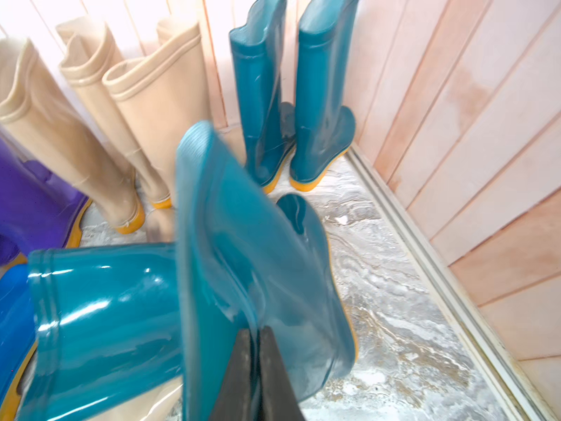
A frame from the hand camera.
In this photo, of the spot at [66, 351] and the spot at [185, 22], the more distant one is the spot at [185, 22].
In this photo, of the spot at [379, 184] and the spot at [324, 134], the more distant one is the spot at [379, 184].
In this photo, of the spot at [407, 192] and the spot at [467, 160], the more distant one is the spot at [407, 192].
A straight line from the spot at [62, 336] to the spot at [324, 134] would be 41 cm long.
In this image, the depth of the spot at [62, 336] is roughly 21 cm.
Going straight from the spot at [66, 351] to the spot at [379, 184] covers 55 cm.
